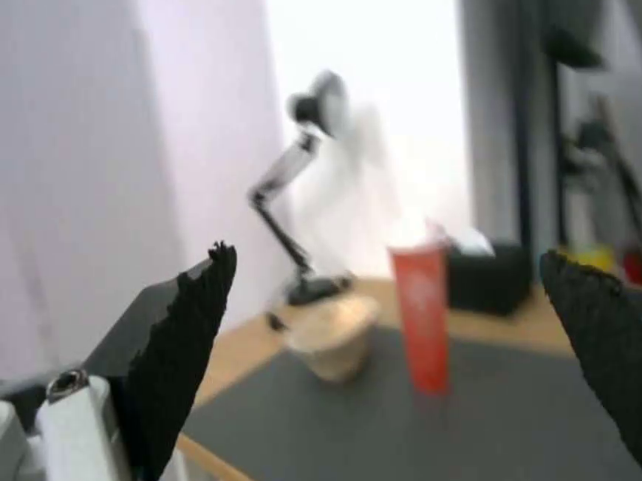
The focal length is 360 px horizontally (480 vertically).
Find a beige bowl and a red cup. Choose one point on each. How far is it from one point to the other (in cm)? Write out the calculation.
Beige bowl: at (326, 356), depth ≈ 57.6 cm
Red cup: at (419, 265), depth ≈ 49.6 cm
Offset in the image plane ≈ 17.5 cm
Depth offset = 57.6 - 49.6 = 8.0 cm
Distance = √(offset in the image plane² + depth offset²) = √(17.5² + 8.0²) = 19.2 cm
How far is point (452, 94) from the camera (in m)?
0.90
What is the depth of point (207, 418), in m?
0.58
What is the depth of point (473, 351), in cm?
62.6
